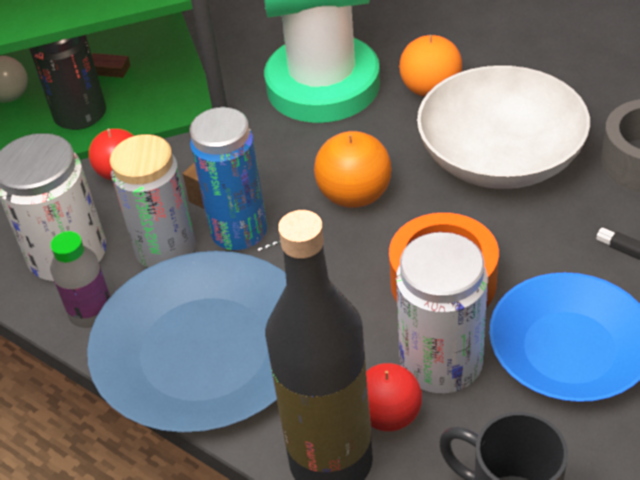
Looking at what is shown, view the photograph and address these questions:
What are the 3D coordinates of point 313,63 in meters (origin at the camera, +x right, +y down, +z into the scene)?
(-0.008, -0.207, 1.243)

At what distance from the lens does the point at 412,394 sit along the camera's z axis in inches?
36.95

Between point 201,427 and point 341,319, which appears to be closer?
point 341,319

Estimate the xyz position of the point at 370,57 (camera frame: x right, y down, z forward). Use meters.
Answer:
(0.062, -0.223, 1.298)

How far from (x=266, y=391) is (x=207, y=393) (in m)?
0.06

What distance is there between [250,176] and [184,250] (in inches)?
4.48

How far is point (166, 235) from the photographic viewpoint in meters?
1.09

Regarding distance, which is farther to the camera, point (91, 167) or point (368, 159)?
point (91, 167)

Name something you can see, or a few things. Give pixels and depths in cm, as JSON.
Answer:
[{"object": "jar", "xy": [228, 178], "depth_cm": 105.7}]

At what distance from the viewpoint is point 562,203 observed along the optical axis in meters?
1.15

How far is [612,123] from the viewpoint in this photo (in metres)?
1.16

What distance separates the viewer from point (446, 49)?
1.25 m

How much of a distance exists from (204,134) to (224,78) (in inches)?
12.86

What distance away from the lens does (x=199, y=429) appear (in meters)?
0.96

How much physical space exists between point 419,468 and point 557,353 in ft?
0.59

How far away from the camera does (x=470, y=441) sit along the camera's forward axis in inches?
33.80

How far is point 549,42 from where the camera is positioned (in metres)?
1.35

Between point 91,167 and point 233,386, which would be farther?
point 91,167
